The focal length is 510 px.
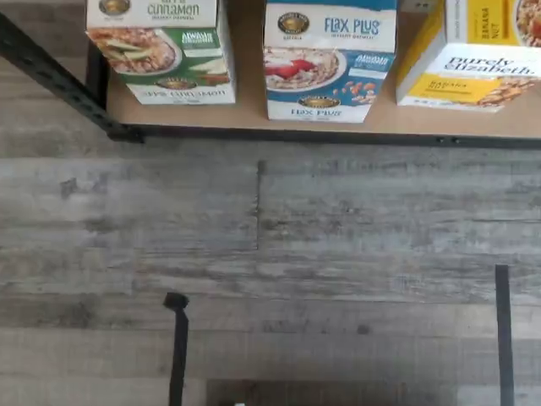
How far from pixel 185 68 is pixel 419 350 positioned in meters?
0.489

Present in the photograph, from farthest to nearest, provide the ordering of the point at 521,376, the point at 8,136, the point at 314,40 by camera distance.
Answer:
the point at 8,136, the point at 521,376, the point at 314,40

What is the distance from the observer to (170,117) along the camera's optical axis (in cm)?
67.8

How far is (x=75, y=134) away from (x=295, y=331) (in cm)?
43.4

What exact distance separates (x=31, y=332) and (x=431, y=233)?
1.940ft

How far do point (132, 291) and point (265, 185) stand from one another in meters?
0.245

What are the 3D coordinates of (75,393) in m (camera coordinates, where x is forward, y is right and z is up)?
(0.728, -0.287, -0.257)

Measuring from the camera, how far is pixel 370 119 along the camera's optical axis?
677 millimetres

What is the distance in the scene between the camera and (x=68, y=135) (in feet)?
2.500

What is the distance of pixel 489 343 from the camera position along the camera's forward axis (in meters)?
0.719

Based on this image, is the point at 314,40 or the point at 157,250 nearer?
the point at 314,40

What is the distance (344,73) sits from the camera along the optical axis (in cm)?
52.2

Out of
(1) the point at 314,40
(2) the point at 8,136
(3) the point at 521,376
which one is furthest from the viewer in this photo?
(2) the point at 8,136

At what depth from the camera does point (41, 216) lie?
29.59 inches

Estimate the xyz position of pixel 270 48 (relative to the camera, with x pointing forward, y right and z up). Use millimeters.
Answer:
(477, -6, 152)

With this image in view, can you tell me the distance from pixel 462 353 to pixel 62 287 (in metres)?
0.578

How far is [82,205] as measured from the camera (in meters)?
0.751

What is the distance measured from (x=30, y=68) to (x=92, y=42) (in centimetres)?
18.6

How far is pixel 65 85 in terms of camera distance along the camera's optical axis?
20.49 inches

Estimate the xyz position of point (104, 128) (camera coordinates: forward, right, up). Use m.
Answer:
(0.687, -0.233, 0.113)

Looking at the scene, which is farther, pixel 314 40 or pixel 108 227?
pixel 108 227

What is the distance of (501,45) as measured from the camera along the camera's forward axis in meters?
0.477

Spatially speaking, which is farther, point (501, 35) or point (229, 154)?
point (229, 154)
